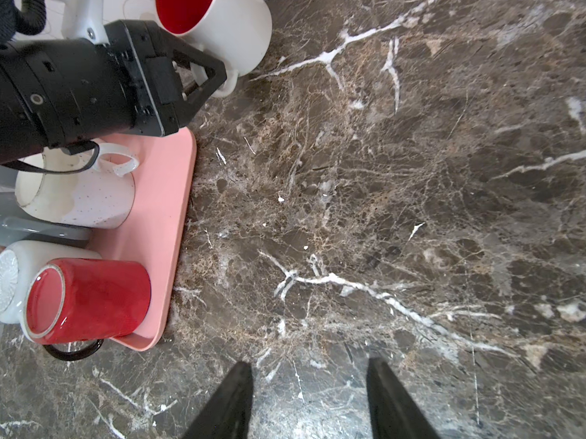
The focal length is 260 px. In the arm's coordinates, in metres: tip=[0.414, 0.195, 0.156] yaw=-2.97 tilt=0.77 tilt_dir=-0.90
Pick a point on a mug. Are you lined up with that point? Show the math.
Mug: at (232, 31)
Going straight down, the gripper lands at: (376, 318)
Error right in the picture ≈ -0.104 m
Error up in the picture ≈ 0.241 m
Picture right, in the arm's axes = (cos(yaw), sin(yaw)) = (cos(-2.97), sin(-2.97)) = (-0.985, -0.171)
Picture up, in the arm's axes = (-sin(yaw), cos(yaw)) = (0.171, -0.985)
Move = error right × picture right + error up × picture up = -0.104 × (-0.985, -0.171) + 0.241 × (0.171, -0.985) = (0.144, -0.220) m
New position = tip + move = (0.414, 0.195) + (0.144, -0.220) = (0.558, -0.025) m
Distance to move = √(0.144² + (-0.220)²) = 0.263 m
Lined up (within 0.02 m)? 0.263 ≥ 0.02, so no
